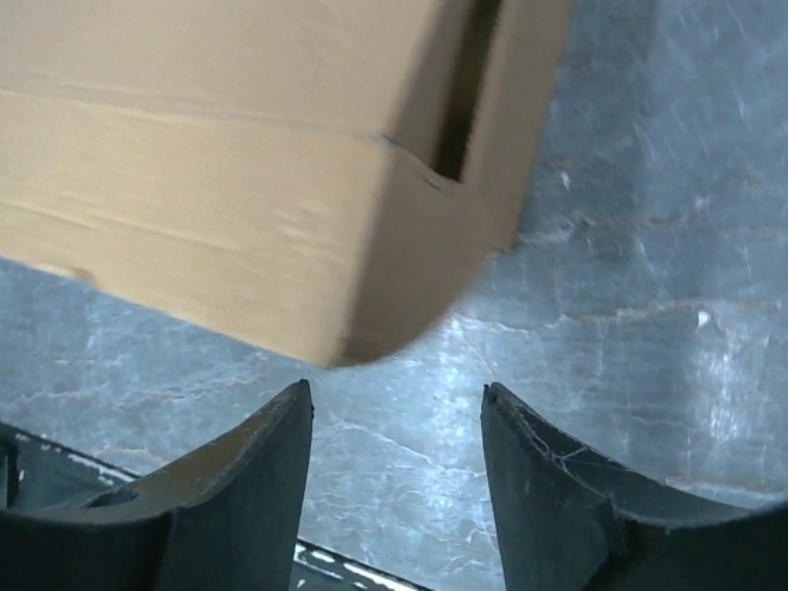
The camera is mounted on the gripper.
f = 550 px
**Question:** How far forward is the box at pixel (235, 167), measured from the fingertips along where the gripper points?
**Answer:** 5.3 cm

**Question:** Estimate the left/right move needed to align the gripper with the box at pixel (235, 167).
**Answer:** left: 4.5 cm

